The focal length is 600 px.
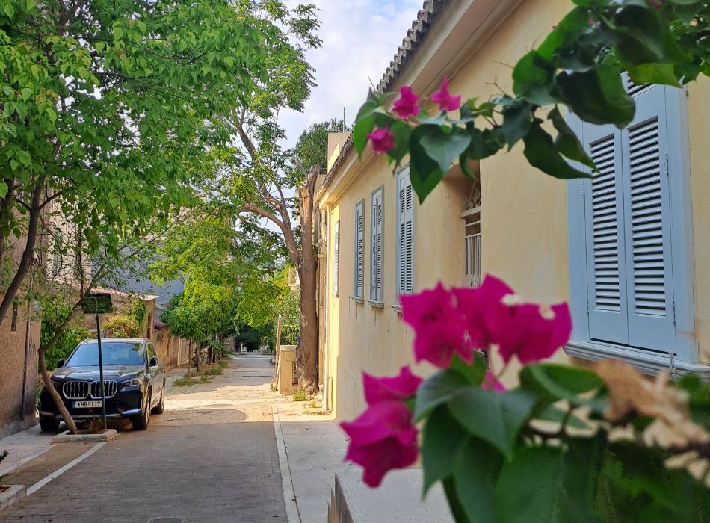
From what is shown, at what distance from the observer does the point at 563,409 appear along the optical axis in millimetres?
599

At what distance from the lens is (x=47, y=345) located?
10.7 metres

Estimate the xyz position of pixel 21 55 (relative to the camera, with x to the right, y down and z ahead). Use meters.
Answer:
(-3.07, -1.89, 5.52)

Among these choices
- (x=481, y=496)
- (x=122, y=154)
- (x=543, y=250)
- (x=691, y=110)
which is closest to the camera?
(x=481, y=496)

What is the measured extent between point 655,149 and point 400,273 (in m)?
5.29

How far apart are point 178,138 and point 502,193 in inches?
180

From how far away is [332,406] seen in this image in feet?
52.9

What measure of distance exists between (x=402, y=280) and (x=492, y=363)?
281 inches

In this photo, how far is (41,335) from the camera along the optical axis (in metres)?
14.3

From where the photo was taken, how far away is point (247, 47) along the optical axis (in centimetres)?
700

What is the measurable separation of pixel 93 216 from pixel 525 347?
753 centimetres

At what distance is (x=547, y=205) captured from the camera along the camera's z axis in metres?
4.15

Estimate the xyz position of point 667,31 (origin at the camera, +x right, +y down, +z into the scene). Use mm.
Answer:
(573, -422, 1104)

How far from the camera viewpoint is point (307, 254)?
19844 mm

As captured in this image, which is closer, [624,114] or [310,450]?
[624,114]

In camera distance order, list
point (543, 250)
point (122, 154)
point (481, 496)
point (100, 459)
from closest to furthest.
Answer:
point (481, 496) < point (543, 250) < point (122, 154) < point (100, 459)

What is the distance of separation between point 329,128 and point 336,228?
14.4 metres

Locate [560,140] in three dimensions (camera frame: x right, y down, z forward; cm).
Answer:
(39, -23, 113)

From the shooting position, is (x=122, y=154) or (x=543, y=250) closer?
(x=543, y=250)

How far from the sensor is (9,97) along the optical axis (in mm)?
5328

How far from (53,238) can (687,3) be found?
34.2 feet

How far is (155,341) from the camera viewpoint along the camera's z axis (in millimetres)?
30609
